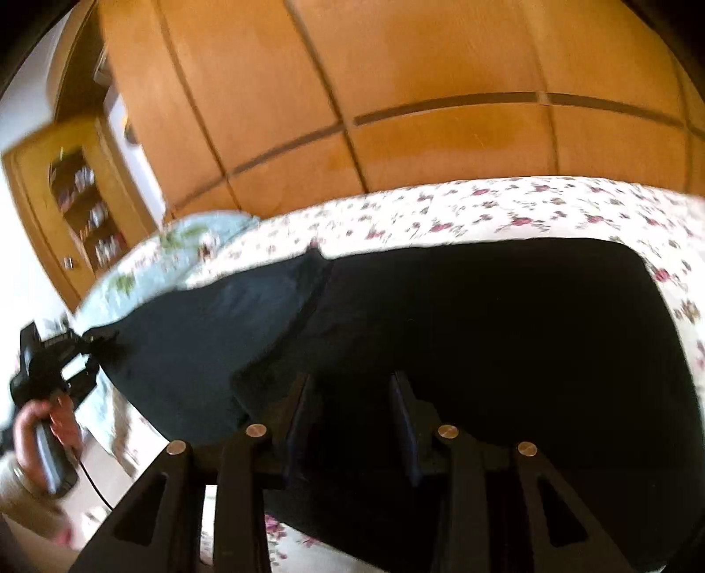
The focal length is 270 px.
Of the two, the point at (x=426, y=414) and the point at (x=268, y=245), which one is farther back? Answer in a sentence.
Given the point at (x=426, y=414) and the point at (x=268, y=245), the farther one from the lens is the point at (x=268, y=245).

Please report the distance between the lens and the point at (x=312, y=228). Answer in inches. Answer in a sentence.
The point at (x=312, y=228) sits 17.4in from the camera.

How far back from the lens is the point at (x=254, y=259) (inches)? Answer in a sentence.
Measured from the camera, the point at (x=254, y=259) is 16.6in away.

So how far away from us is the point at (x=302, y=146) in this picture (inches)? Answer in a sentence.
The point at (x=302, y=146) is at a depth of 20.2in.

